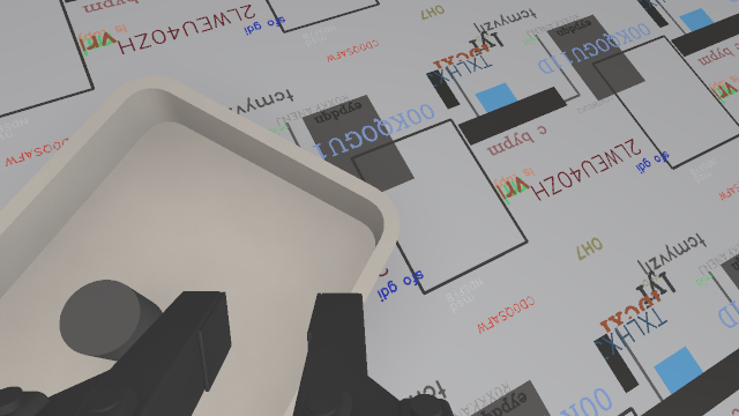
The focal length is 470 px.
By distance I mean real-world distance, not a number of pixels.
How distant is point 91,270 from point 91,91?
0.296 ft

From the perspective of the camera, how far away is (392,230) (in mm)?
190

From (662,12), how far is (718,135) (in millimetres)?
89

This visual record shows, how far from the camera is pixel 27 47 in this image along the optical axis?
0.762 ft

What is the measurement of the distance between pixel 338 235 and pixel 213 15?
14.0cm

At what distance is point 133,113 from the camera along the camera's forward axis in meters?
0.20

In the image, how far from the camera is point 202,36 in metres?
0.25

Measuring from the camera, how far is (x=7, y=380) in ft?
0.58

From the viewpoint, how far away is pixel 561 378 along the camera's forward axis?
0.675 feet

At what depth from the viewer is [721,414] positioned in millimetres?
209

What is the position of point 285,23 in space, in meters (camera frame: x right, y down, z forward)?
(-0.045, -0.100, 0.258)

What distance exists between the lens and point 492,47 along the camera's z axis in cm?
27.0

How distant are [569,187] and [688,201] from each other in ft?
0.21

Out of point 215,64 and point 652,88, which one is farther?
point 652,88

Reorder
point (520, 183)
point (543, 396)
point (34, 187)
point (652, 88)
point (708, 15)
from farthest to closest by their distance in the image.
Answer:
point (708, 15)
point (652, 88)
point (520, 183)
point (543, 396)
point (34, 187)

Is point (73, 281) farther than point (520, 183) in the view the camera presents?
No

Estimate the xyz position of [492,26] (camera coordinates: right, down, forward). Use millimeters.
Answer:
(72, -106, 276)
